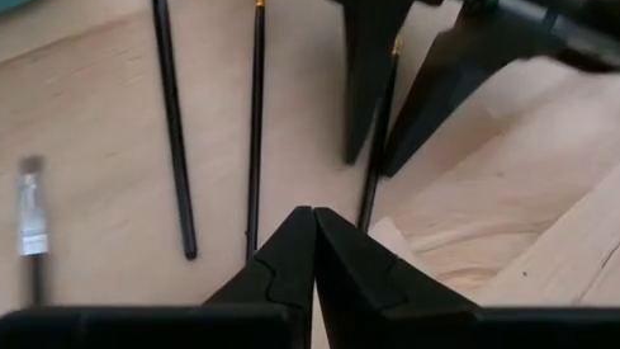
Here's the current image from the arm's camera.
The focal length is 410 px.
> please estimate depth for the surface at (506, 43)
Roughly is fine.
6 in
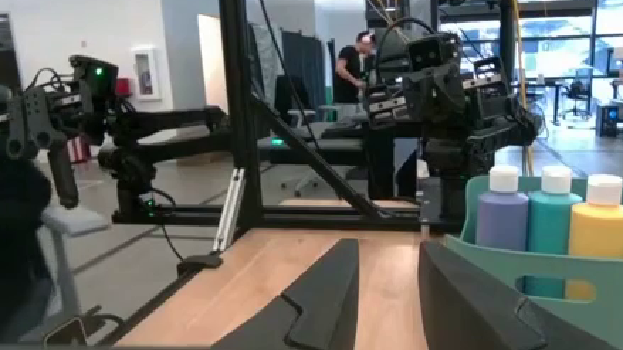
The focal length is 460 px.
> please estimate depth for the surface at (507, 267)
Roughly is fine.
14 in
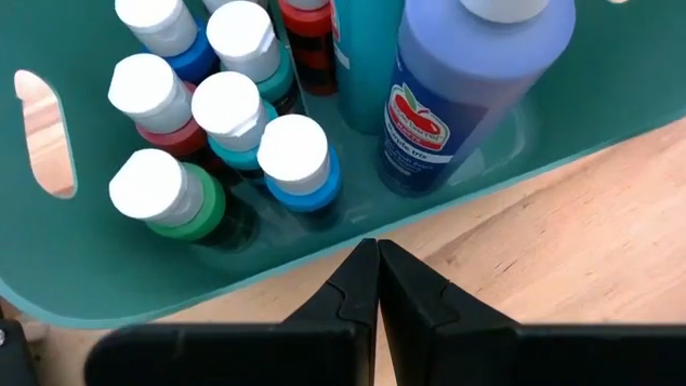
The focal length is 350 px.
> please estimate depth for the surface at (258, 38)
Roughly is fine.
6 in
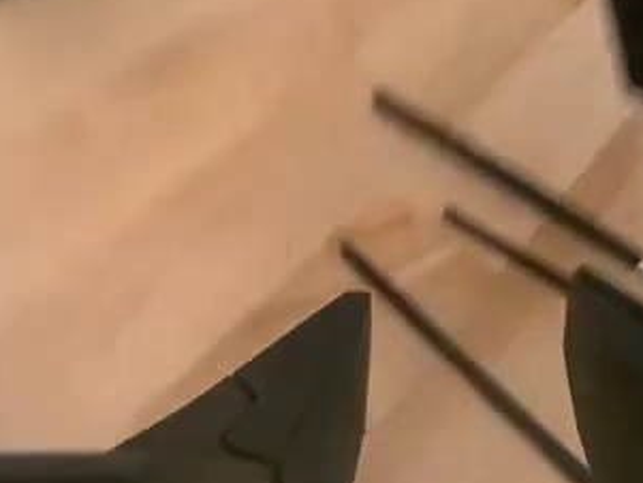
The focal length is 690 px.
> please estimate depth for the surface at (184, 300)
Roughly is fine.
8 in
